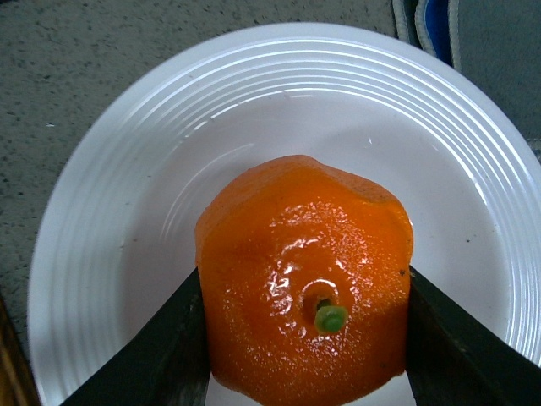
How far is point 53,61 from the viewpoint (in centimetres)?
15.9

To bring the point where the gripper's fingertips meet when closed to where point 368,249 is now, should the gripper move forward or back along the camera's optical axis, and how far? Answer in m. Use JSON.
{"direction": "back", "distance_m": 0.025}

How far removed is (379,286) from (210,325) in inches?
1.60

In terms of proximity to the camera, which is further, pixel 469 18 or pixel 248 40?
pixel 469 18

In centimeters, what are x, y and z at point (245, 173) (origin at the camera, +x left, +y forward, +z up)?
(0.7, 9.8, 1.0)

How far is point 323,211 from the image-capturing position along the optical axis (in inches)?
2.98

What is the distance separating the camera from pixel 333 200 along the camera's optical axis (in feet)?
0.251

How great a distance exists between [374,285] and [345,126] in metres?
0.093

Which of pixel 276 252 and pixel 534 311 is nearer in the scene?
pixel 276 252

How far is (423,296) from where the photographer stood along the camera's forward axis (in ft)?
0.262

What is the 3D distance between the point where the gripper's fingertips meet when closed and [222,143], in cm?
6.7

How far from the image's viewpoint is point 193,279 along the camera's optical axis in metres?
0.084

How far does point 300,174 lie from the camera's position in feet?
0.264

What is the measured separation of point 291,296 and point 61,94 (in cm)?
15.1

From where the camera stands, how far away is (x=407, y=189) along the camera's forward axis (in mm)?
161

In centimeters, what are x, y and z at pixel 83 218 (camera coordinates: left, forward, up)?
(6.7, 12.0, -0.4)

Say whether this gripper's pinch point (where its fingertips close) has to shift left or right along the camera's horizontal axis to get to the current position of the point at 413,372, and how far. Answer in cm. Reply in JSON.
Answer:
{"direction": "right", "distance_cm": 2.6}

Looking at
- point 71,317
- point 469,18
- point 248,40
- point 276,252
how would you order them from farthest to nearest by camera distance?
point 469,18 > point 248,40 > point 71,317 > point 276,252

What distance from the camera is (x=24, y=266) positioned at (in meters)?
0.144

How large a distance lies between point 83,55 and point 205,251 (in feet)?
0.457

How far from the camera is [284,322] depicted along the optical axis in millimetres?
75

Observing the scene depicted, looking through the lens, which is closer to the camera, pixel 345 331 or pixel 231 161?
pixel 345 331

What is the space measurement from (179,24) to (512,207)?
18.3 cm

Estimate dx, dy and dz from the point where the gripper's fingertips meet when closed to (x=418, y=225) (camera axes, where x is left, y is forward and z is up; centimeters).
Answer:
(-6.1, 6.0, 1.0)

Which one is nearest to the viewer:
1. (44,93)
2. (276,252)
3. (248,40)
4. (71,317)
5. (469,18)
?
(276,252)

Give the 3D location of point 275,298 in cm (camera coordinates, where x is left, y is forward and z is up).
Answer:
(-0.1, 7.4, -2.0)

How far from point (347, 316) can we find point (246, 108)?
0.094 metres
